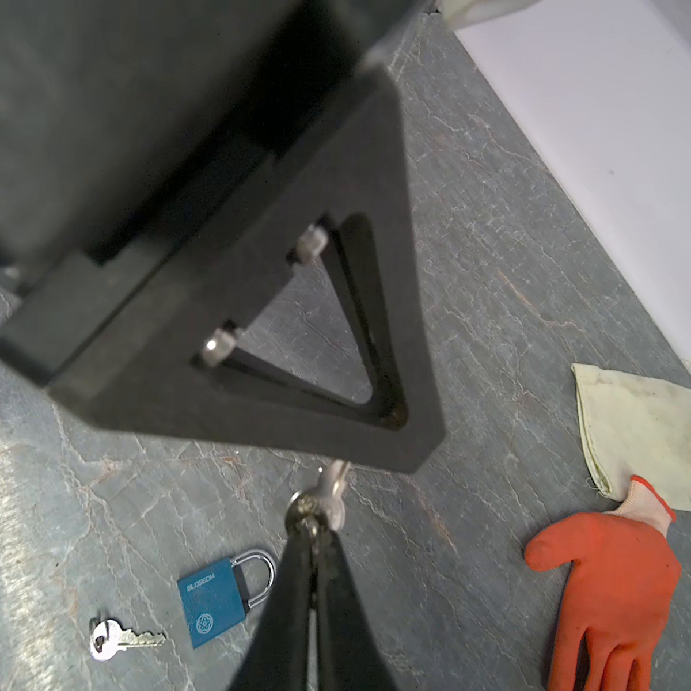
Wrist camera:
the small silver key at x=114, y=639 lateral offset from jaws - left 11.8 cm
the blue padlock at x=213, y=606 lateral offset from jaws - left 5.9 cm
forward distance from the fingertips along the gripper's pointing direction to the blue padlock at x=213, y=606 - 8.5 cm
forward gap from the fingertips along the gripper's pointing direction to the small silver key at x=114, y=639 - 7.2 cm
